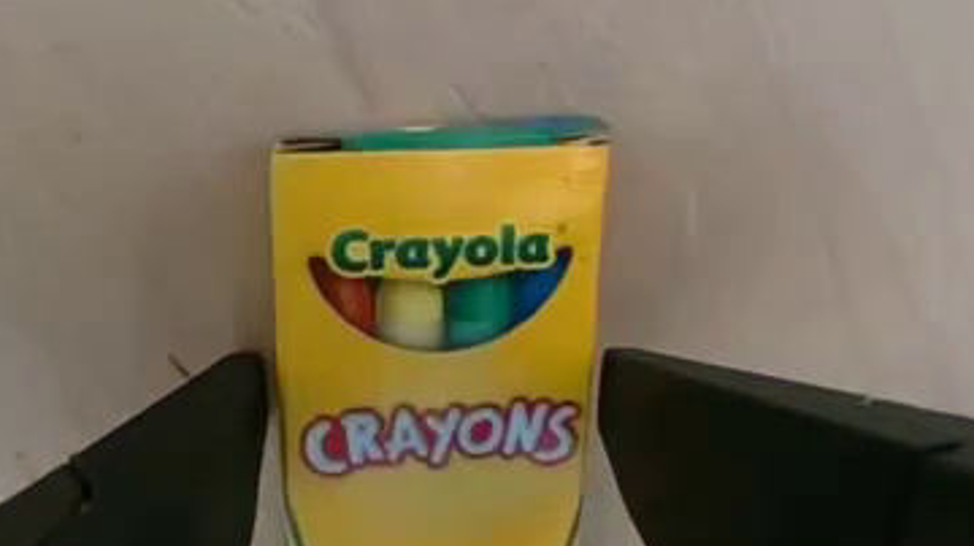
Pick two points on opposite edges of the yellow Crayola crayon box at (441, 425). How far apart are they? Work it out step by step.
Real size: about 3.4 cm
Edge pixels: (282, 425), (588, 425)
Size in the image = 588 - 282 = 306 px
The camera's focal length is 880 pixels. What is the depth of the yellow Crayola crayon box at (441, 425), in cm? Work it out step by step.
Distance from the camera = focal length * real size / size in the image = 880 * 3.4 / 306 = 9.8 cm
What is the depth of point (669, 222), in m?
0.109
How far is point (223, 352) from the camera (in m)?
0.105
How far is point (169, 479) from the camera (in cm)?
7.3
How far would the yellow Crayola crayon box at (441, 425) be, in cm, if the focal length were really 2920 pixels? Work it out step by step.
Distance from the camera = focal length * real size / size in the image = 2920 * 3.4 / 306 = 32.4 cm
